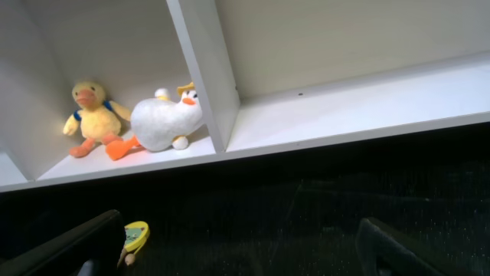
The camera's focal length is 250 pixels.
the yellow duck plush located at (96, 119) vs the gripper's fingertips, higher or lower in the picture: higher
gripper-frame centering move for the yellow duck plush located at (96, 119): left: 26.5 cm and down: 10.1 cm
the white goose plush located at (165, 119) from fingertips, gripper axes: left: 11.1 cm, down: 6.3 cm and forward: 23.8 cm
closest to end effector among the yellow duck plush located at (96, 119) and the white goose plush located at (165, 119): white goose plush
